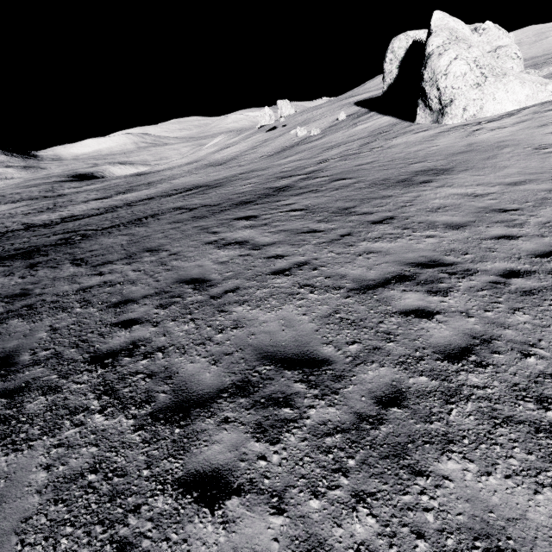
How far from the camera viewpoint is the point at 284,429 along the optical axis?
331cm

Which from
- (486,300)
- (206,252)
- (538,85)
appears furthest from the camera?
(538,85)

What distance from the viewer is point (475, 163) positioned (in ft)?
41.3

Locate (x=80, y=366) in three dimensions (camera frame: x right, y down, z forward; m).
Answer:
(-3.42, 1.59, 4.83)

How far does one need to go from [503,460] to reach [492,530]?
2.29 ft

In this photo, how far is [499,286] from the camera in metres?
5.25

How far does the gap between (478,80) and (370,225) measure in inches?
768

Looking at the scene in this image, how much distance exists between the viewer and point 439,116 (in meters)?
21.3

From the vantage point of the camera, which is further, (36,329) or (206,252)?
(206,252)

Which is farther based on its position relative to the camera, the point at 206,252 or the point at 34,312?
the point at 206,252

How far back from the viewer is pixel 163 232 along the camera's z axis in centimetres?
1279

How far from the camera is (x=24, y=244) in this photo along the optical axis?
682 inches

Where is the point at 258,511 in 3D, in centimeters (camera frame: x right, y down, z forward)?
(-17, 224, 262)

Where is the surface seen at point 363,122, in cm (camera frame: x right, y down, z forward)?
(1063, -1869, 3350)

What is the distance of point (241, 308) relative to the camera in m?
5.79

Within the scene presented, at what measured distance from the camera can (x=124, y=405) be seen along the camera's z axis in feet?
13.0

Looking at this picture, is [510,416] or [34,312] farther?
[34,312]

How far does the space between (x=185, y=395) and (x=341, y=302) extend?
128 inches

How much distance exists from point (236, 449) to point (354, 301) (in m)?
3.40

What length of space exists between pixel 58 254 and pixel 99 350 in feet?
33.5

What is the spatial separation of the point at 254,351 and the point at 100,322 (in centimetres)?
391

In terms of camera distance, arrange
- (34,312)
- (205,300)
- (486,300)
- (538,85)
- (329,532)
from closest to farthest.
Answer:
(329,532), (486,300), (205,300), (34,312), (538,85)

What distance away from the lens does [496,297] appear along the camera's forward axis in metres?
5.01
